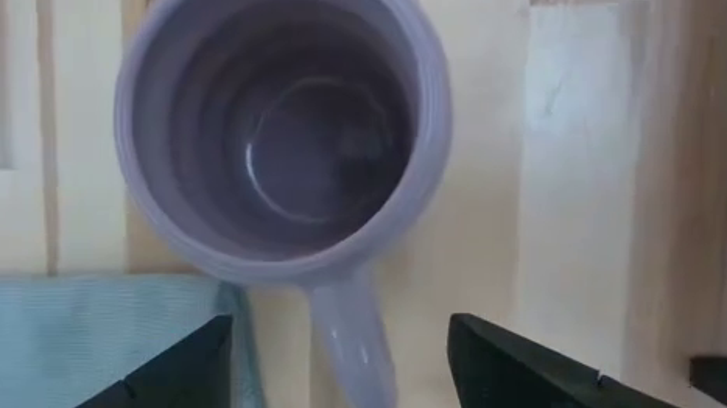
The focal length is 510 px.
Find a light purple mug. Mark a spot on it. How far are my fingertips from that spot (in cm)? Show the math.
Where the fingertips would meet: at (343, 332), depth: about 10.9 cm
Light purple mug: at (284, 100), depth: about 21.4 cm
Forward = object depth - fingertip depth = 21.4 - 10.9 = 10.5 cm
Right of the fingertips: about -1.5 cm
Down from the fingertips: about -8.0 cm
Straight-line distance = sqrt(forward^2 + right^2 + down^2) = sqrt(10.5^2 + (-1.5)^2 + (-8.0)^2) = 13.3 cm
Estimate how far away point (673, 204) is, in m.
0.197
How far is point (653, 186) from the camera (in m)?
0.198
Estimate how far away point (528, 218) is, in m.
0.207
